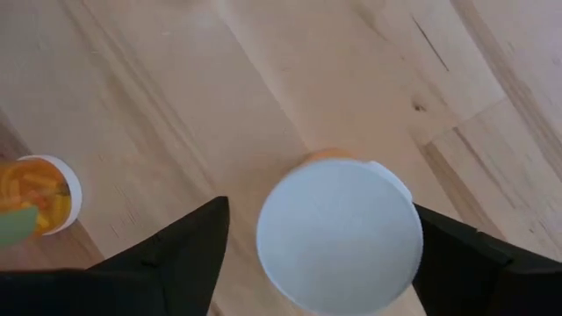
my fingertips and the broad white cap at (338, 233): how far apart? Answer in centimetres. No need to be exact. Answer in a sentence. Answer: The broad white cap at (338, 233) is 3 cm away.
